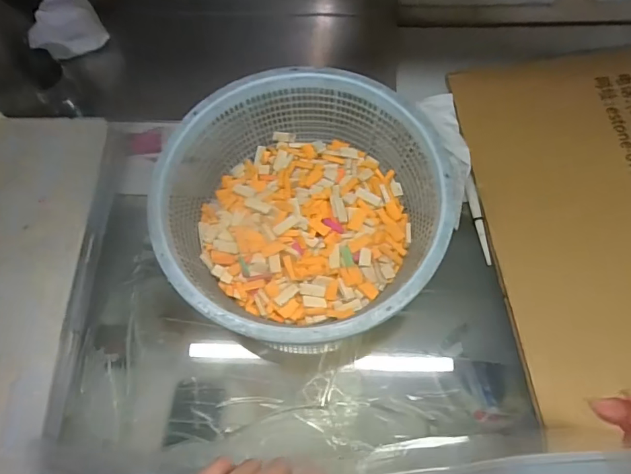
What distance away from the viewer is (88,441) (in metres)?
0.419

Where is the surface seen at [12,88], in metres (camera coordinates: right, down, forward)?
(-0.370, -0.181, 0.561)

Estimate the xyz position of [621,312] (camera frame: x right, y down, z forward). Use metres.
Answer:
(0.311, 0.076, 0.467)

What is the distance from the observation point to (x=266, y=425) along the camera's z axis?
422mm

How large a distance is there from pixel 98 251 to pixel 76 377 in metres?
0.123

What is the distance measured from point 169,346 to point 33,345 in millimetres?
229

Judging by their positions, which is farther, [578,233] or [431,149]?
[578,233]

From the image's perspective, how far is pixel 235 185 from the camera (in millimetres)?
477

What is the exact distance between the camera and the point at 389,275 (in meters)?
0.438

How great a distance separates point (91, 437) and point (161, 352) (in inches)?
7.21

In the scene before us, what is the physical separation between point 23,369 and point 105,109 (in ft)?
1.216

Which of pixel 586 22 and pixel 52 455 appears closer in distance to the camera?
pixel 52 455

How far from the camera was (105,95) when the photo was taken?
61.8cm

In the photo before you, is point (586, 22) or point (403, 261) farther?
point (586, 22)

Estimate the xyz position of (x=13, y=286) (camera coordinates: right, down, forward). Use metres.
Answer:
(-0.270, 0.044, 0.410)

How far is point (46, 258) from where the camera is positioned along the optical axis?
428 millimetres

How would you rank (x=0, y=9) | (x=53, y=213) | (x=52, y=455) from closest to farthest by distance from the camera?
1. (x=52, y=455)
2. (x=53, y=213)
3. (x=0, y=9)

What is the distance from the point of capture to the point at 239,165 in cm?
50.0

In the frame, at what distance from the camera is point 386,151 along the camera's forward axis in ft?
1.548

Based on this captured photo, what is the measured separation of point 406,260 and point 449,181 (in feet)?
0.284

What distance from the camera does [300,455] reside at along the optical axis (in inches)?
16.16

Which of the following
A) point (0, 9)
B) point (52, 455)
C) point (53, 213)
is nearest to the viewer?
point (52, 455)

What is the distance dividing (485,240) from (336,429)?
9.34 inches
